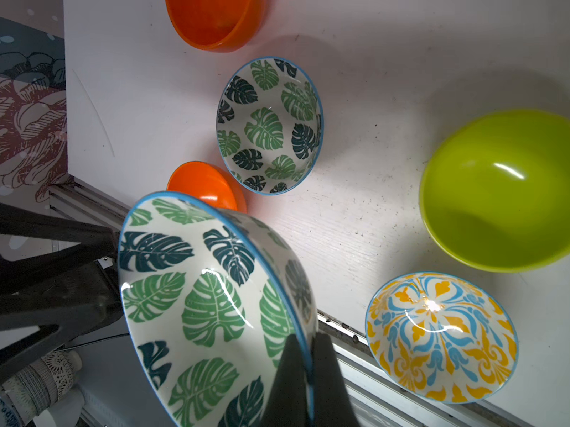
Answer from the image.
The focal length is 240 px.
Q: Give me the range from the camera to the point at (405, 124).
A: Around 22.7 centimeters
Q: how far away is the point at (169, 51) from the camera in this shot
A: Around 33.7 centimeters
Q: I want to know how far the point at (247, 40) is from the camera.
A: Around 25.8 centimeters
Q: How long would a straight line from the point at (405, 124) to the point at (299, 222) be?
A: Around 15.5 centimeters
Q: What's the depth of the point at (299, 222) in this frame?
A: Around 29.9 centimeters
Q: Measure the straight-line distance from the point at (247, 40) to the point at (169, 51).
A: Around 14.3 centimeters
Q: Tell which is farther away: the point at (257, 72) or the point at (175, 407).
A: The point at (257, 72)
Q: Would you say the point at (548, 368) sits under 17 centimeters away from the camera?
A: No
